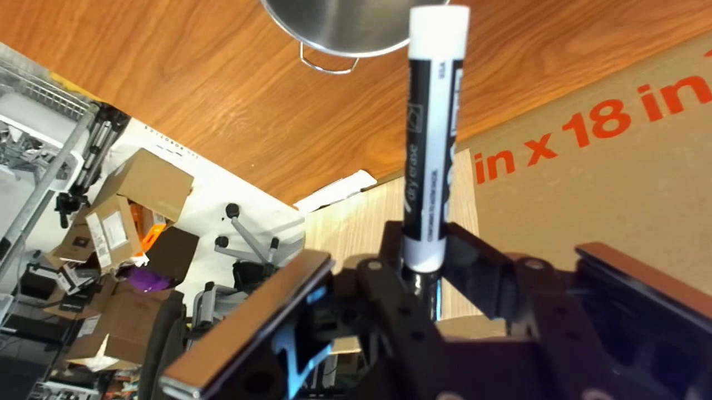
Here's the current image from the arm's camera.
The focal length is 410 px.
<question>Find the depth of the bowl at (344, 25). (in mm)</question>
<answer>234</answer>
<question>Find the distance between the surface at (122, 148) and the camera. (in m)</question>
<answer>1.531</answer>
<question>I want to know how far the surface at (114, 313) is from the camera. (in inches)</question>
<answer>91.1</answer>
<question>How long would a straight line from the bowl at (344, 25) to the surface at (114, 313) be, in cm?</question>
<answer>259.7</answer>
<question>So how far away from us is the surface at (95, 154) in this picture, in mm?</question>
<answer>1492</answer>
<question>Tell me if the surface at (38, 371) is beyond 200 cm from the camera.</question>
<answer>yes</answer>
